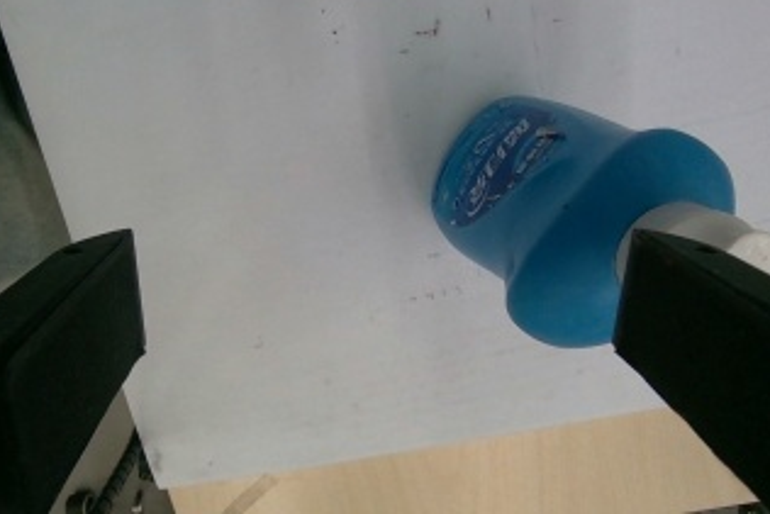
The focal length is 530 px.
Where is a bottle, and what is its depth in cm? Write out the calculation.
Pixel: (556, 179)
Edges: (504, 282), (696, 141)
Span in the image = sqrt((696 - 504)**2 + (282 - 141)**2) = 238 px
Real span ~ 7.5 cm
Distance from the camera = focal length * real span / span in the image = 530 * 7.5 / 238 = 16.7 cm
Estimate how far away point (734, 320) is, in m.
0.073
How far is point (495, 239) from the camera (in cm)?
21.9
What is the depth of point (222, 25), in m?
0.302
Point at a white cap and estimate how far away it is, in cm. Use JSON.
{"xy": [685, 220], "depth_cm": 12.5}
